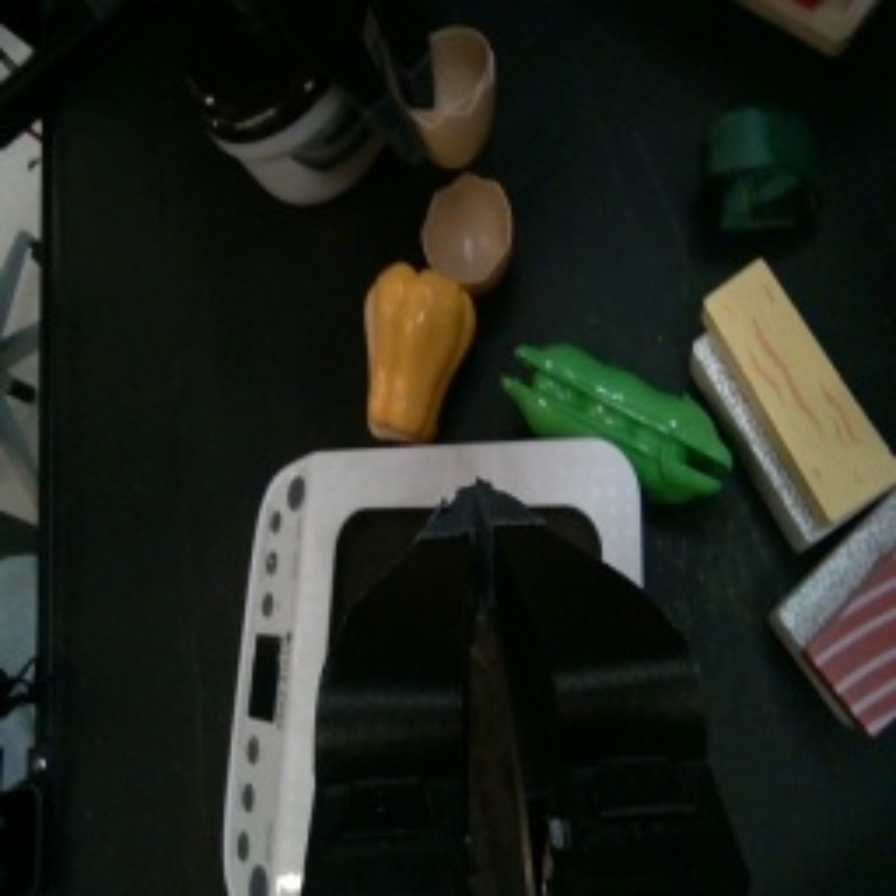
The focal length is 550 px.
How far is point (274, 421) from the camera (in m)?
0.312
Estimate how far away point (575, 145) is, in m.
0.276
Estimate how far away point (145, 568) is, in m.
0.328
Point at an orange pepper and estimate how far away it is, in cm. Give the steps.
Pixel: (418, 348)
Edge pixels: (369, 353), (467, 353)
Apparent size = 467 - 369 = 98 px
Actual size ≈ 4.5 cm
Depth = focal length * actual size / apparent size = 550 * 4.5 / 98 = 25.3 cm
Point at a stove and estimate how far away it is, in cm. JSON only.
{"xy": [302, 565], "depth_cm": 26.2}
